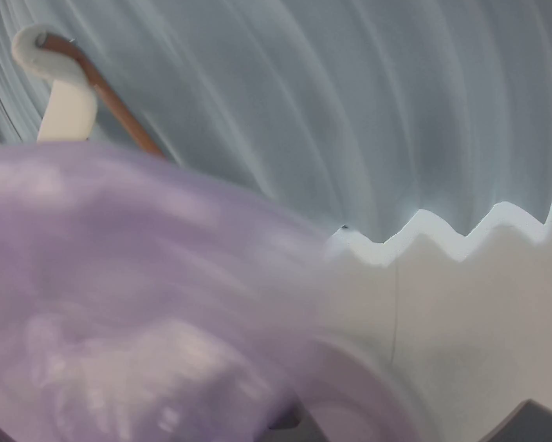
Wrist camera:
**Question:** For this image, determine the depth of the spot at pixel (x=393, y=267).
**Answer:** 39.3 centimetres.

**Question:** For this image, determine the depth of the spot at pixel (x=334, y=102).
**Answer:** 33.3 centimetres.

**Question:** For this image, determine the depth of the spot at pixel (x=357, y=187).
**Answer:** 40.7 centimetres.

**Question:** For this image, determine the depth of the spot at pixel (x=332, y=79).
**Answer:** 31.2 centimetres.

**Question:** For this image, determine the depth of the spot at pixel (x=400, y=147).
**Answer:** 35.4 centimetres.

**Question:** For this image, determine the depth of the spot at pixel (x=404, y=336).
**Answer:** 27.7 centimetres.

